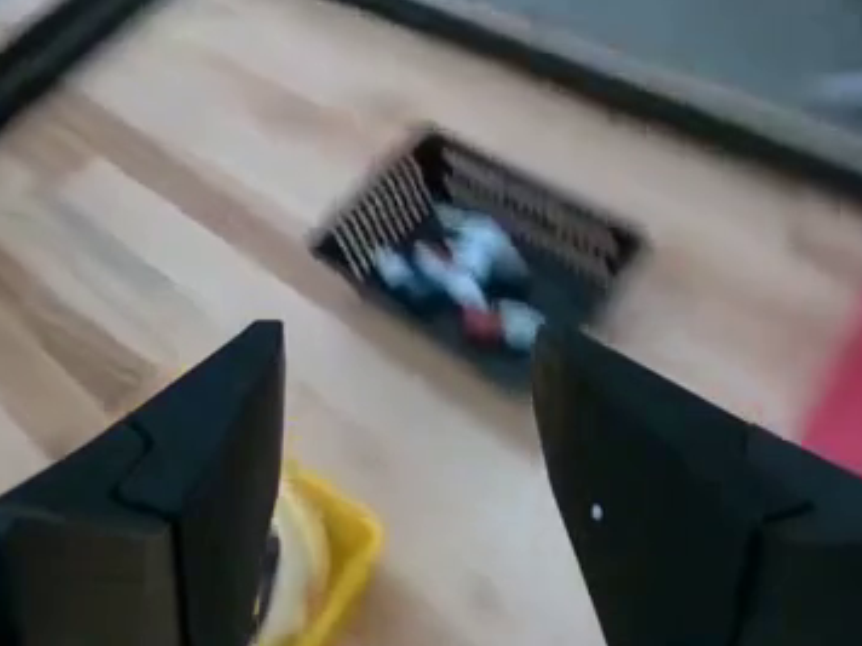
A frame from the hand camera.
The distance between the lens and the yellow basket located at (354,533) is 35.9cm.
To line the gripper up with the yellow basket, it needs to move 0.3cm left.
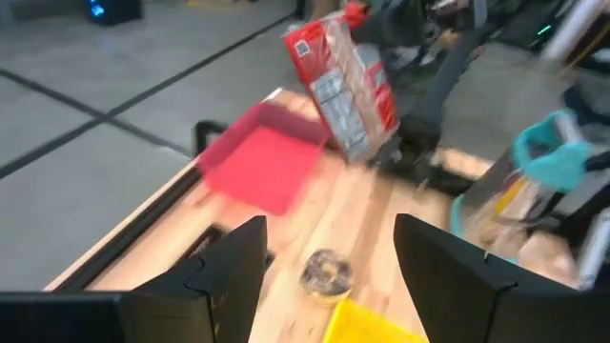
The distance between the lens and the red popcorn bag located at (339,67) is 35.7cm.
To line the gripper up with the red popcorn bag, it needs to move 2.6cm right.
